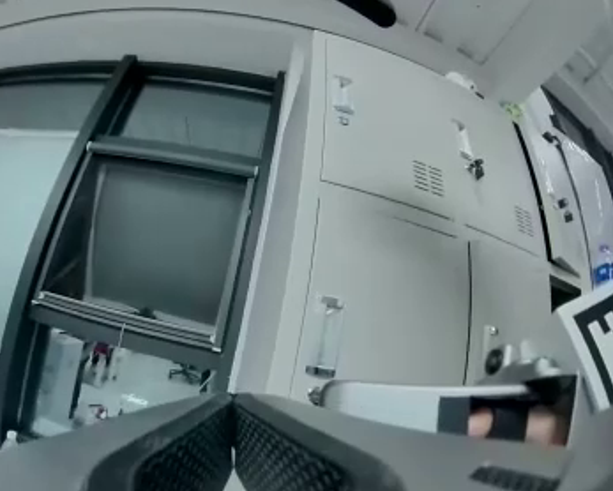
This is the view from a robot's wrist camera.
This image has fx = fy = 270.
distance from camera to pixel (11, 55): 34.6 inches.
pixel (168, 315) rearward offset from pixel (110, 329): 12.4 inches.
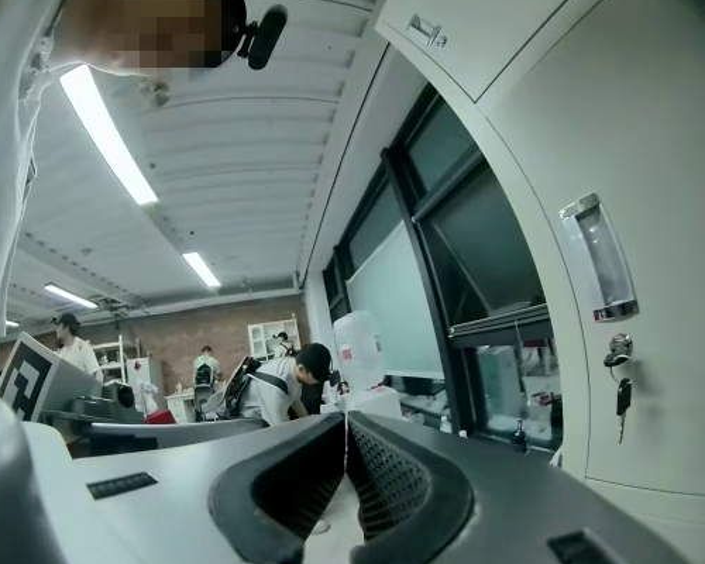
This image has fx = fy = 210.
distance from camera to pixel (443, 227): 51.7 inches.
pixel (384, 179) rearward offset from pixel (418, 154): 13.8 inches.
